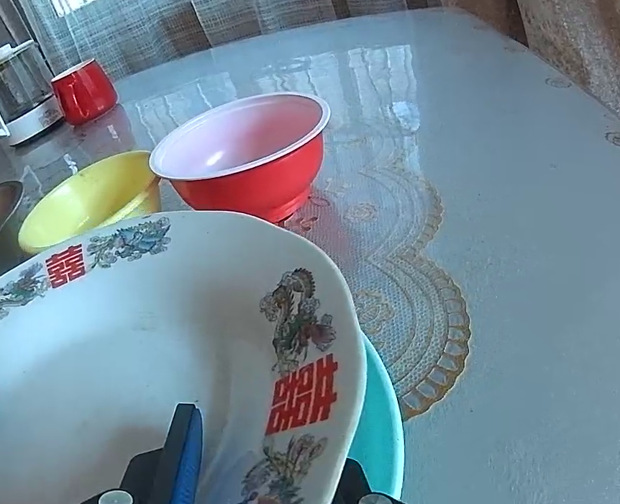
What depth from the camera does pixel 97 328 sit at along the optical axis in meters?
0.178

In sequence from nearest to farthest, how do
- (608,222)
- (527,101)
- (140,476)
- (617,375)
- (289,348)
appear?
(140,476)
(289,348)
(617,375)
(608,222)
(527,101)

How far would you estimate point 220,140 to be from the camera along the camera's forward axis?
0.310 meters

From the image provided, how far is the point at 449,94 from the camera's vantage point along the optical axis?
0.384 m

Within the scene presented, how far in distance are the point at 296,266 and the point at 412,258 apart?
10.2 centimetres

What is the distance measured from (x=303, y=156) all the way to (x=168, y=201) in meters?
0.141

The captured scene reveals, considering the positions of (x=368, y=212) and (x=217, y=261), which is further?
(x=368, y=212)

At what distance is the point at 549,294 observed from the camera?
19.2 centimetres

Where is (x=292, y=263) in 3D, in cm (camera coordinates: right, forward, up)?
(-0.6, 14.8, -0.4)

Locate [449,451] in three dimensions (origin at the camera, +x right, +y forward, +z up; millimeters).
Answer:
(54, 147, -71)

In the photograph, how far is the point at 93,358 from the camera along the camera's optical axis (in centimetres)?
16.9

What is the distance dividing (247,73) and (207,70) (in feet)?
0.383

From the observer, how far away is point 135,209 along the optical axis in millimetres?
255

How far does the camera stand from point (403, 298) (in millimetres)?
210

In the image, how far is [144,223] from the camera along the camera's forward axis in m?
0.191

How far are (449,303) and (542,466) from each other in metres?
0.088

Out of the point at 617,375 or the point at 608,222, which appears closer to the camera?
the point at 617,375

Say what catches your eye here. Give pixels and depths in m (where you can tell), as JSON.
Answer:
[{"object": "red mug", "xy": [83, 89], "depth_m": 0.571}, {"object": "table", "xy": [614, 302], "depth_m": 0.179}, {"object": "glass kettle", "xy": [14, 93]}, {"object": "yellow bowl", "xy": [89, 208], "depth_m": 0.326}, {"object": "red bowl", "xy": [247, 154]}]
